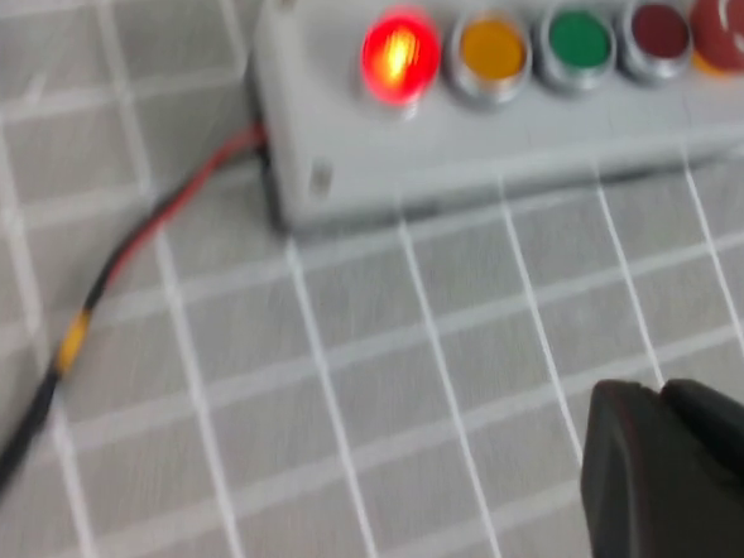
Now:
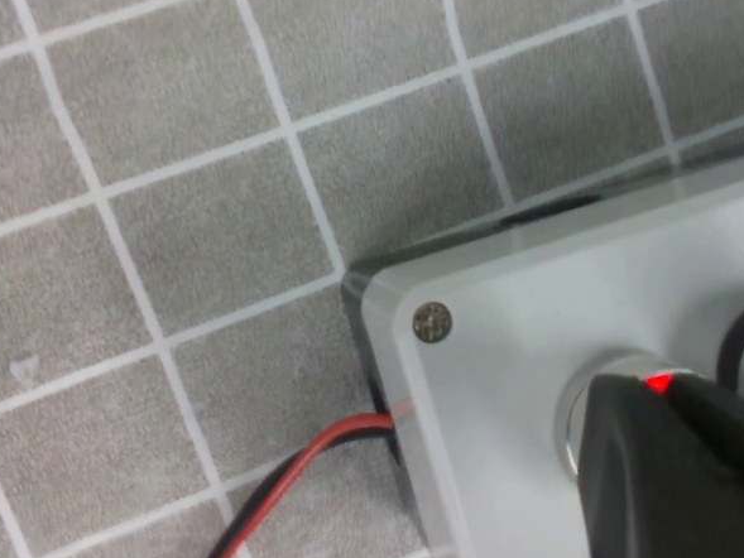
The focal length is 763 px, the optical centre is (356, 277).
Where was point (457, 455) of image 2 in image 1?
[295, 73]
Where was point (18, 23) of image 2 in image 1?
out of view
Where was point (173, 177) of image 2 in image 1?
[145, 2]
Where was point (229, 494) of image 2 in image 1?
[155, 201]
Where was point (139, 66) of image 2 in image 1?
out of view
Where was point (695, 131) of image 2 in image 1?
hidden
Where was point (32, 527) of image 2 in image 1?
[19, 197]
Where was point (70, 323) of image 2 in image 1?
[67, 74]
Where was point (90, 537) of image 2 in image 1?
[57, 211]
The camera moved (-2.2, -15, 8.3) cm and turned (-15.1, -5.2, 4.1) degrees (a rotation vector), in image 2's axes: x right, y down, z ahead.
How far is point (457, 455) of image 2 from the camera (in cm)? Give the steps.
Match in image 1: (295, 73)
Lens distortion: small
With the camera's turn undone = (295, 73) rotated by (15.1, 5.2, -4.1) degrees = (338, -160)
Parallax in y = -160 - 455 = -615 px
Pixels from centre = -160 - 277 = -437 px
Depth = (focal length * move down - pixels from centre * move ahead) / parallax = (763 * (-15) - (-437) * 8.3) / (-615) = (-11445 - (-3627.1)) / (-615) = -7817.9 / (-615) = 12.7 cm
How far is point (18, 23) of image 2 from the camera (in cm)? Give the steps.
Match in image 1: out of view, so can't triangulate
Depth: about 17.3 cm
